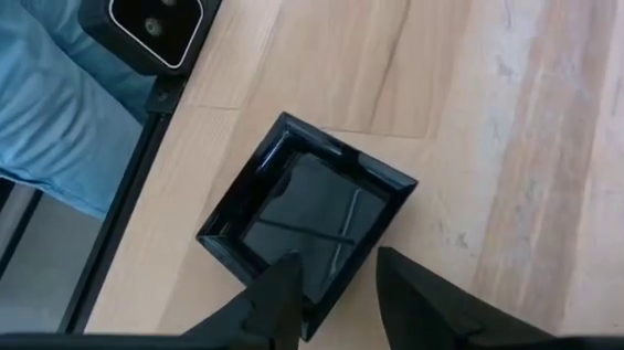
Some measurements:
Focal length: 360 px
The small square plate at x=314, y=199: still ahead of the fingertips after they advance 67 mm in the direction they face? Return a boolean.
False
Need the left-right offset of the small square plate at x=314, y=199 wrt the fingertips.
6 mm left.
